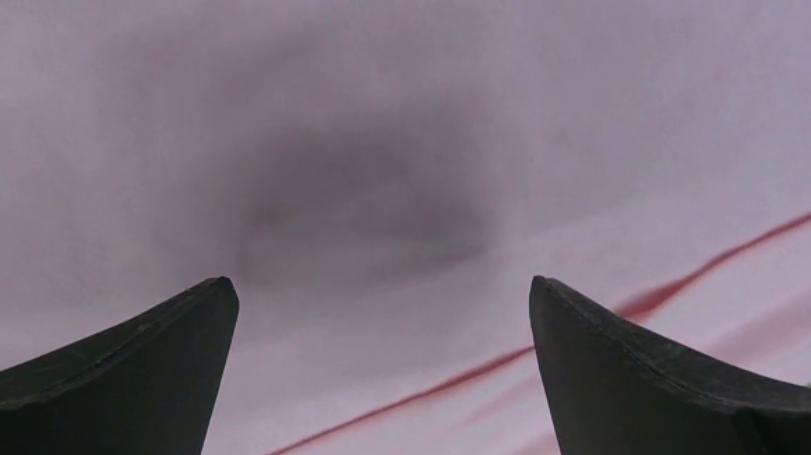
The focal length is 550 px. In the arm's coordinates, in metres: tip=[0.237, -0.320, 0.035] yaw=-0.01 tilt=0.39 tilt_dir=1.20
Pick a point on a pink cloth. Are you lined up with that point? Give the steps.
Pink cloth: pixel (378, 105)
Where the gripper would land: (375, 252)
Offset right in the picture ≈ 0.003 m
Offset up in the picture ≈ 0.047 m
Picture right, in the arm's axes = (cos(yaw), sin(yaw)) = (cos(-0.01), sin(-0.01)) = (1.000, -0.010)
Picture up, in the arm's axes = (-sin(yaw), cos(yaw)) = (0.010, 1.000)
Move = offset right · picture right + offset up · picture up = 0.003 · (1.000, -0.010) + 0.047 · (0.010, 1.000) = (0.003, 0.047) m
Goal = tip + move = (0.237, -0.320) + (0.003, 0.047) = (0.240, -0.273) m
Distance to move = √(0.003² + 0.047²) = 0.047 m
Lined up (within 0.02 m)? 0.047 ≥ 0.02, so no
